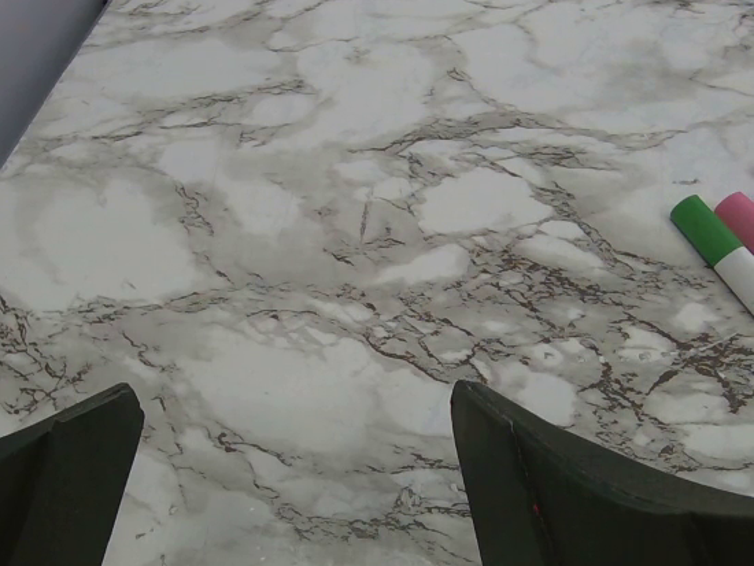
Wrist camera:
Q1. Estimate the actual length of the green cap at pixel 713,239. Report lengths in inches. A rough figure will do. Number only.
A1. 1

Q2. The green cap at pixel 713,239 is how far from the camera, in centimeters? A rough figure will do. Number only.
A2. 21

